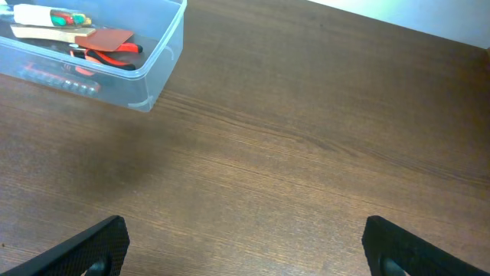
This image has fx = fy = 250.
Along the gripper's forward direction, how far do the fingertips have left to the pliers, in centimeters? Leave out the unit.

34.1

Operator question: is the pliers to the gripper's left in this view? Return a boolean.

True

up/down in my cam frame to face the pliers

up

